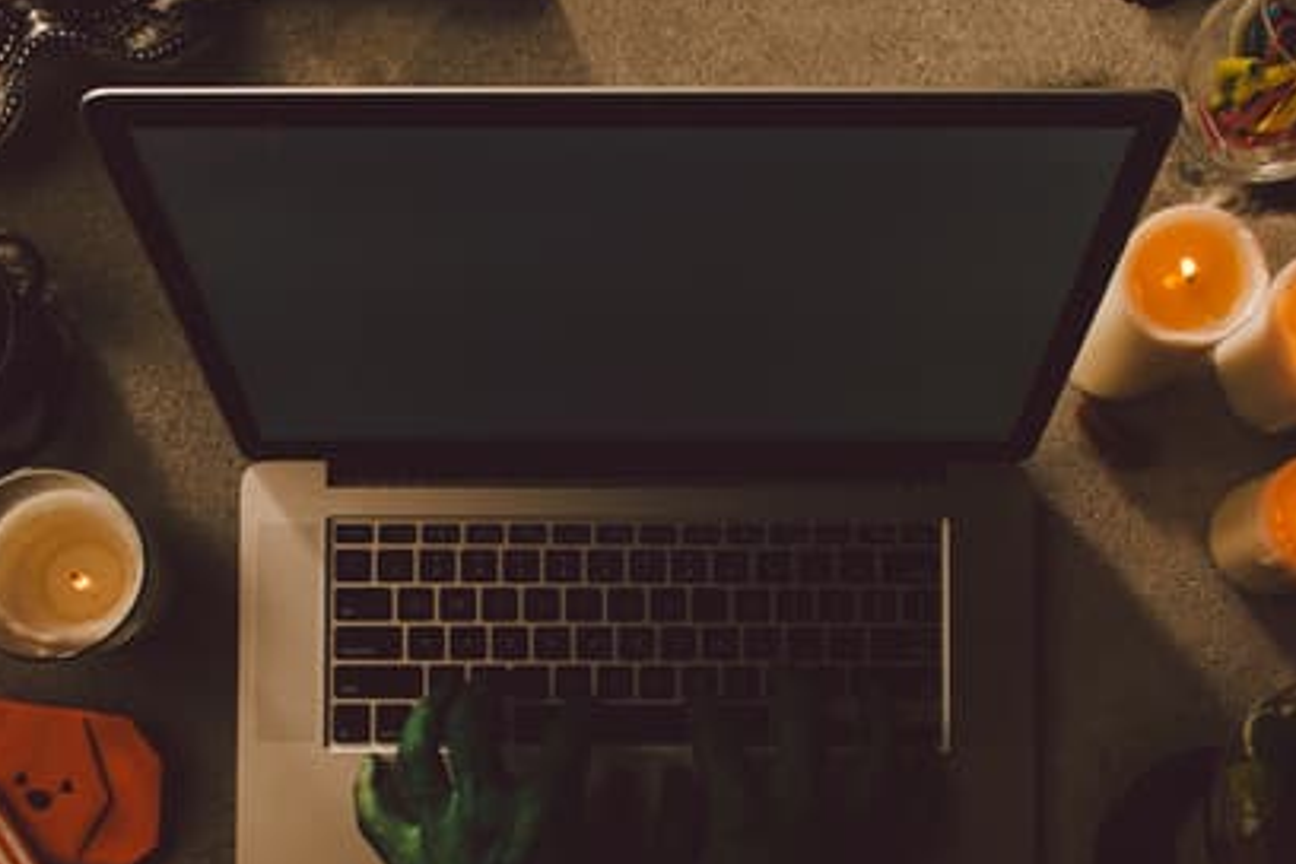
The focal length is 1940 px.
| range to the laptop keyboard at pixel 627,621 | 85.5 cm |
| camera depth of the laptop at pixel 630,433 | 82.8 cm |
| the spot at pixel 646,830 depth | 87.0 cm |
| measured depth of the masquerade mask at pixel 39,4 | 88.2 cm |
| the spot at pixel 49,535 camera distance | 89.5 cm |
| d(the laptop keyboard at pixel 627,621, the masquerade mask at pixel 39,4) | 38.8 cm |
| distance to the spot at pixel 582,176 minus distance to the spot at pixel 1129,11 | -26.4 cm |
